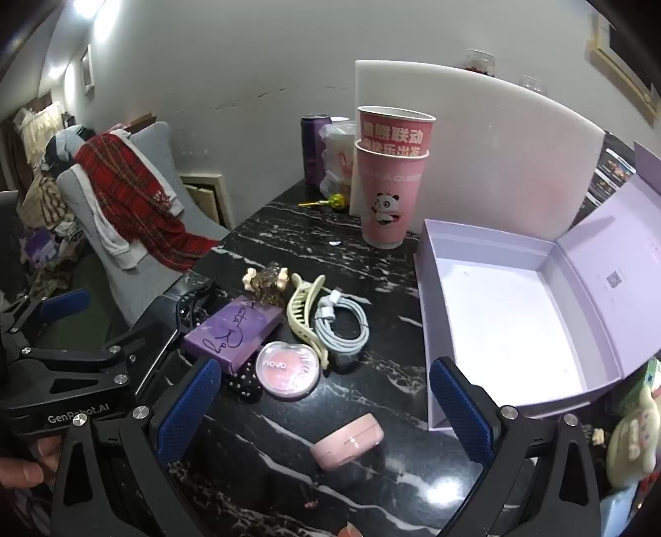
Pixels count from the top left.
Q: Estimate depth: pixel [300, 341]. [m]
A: Approximately 0.239 m.
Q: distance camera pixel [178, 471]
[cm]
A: Approximately 14.2 cm.
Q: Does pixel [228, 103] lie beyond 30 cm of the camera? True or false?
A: True.
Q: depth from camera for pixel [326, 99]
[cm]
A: Approximately 49.3 cm.
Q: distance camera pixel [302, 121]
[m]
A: Approximately 0.383 m.
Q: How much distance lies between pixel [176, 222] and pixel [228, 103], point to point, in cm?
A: Approximately 43.0 cm.
